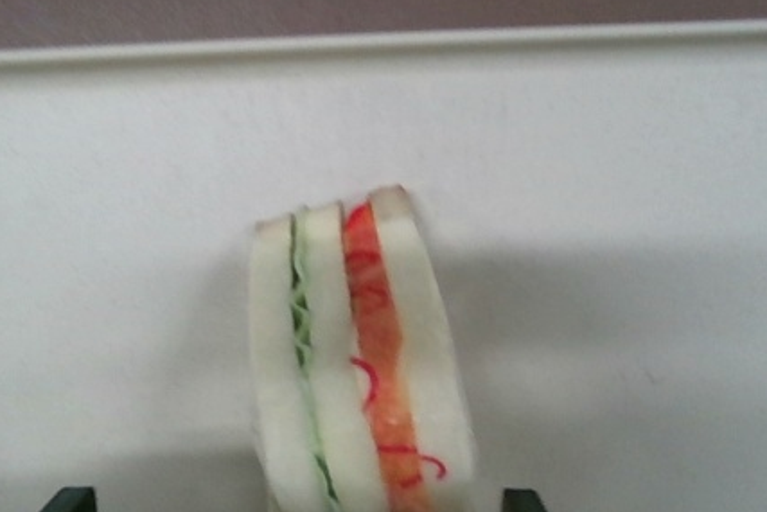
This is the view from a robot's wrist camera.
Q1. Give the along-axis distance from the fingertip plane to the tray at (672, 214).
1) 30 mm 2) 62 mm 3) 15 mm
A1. 2) 62 mm

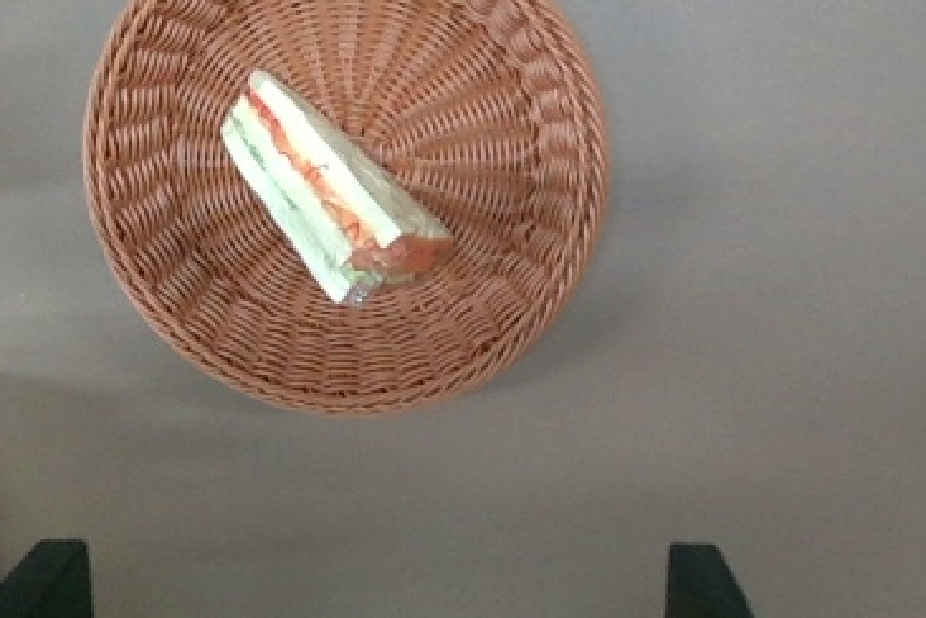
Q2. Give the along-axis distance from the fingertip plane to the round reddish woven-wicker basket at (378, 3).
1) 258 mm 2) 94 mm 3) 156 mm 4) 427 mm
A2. 4) 427 mm

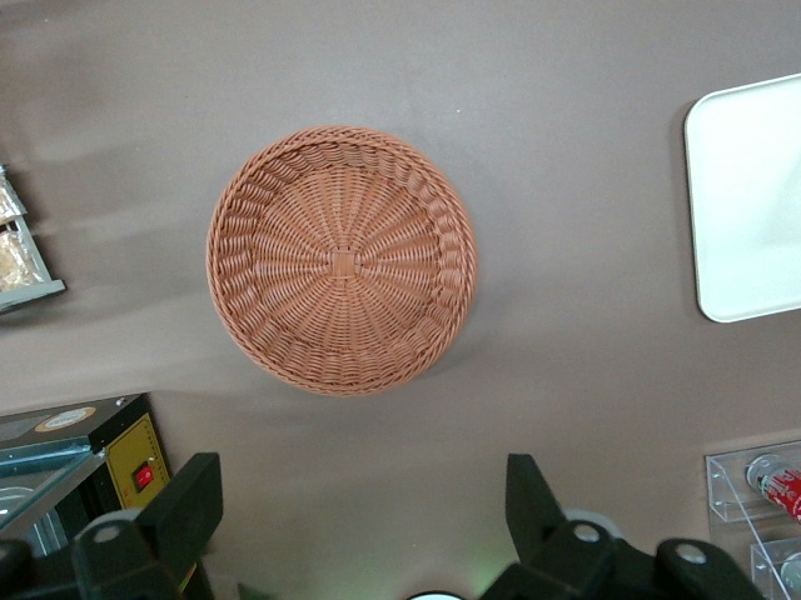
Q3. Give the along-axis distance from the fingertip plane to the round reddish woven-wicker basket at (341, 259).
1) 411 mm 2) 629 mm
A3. 1) 411 mm

